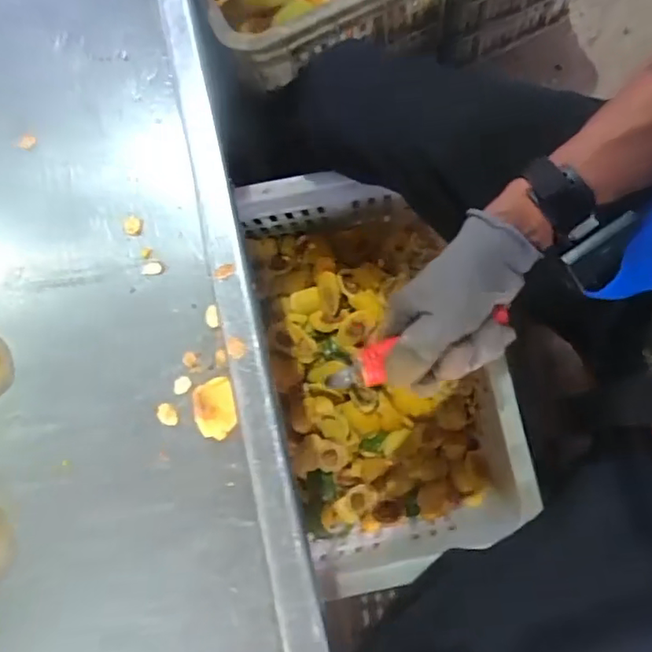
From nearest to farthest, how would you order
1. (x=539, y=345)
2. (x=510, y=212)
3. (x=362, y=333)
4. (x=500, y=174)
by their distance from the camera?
(x=510, y=212)
(x=500, y=174)
(x=362, y=333)
(x=539, y=345)

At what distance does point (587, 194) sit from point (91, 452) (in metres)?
0.380

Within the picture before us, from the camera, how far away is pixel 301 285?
2.088 ft

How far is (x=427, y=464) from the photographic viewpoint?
2.006 ft

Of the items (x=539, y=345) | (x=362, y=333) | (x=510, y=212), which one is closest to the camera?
(x=510, y=212)

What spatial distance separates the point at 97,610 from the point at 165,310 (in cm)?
18.5

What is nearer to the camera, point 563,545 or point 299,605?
point 299,605

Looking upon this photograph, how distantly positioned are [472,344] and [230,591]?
0.218 meters

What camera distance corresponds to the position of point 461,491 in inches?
24.13

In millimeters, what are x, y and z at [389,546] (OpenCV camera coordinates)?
(62, 192, 535)

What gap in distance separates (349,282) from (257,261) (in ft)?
0.360

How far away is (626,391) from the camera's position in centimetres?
38.2

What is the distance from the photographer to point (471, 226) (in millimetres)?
380

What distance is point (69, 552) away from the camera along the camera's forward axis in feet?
1.290

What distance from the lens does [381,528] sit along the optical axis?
1.934ft

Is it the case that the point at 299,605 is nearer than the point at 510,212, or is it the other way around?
the point at 299,605

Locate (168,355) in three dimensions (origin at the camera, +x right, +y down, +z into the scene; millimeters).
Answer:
(-105, 15, 406)

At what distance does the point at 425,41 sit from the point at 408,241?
28.6 centimetres

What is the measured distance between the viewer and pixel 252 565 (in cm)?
37.9

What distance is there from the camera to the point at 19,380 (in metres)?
0.419

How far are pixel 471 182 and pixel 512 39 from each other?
48.7 centimetres

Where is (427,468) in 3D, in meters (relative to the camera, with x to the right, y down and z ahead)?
(0.112, 0.144, 0.610)

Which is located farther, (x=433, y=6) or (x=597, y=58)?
(x=597, y=58)
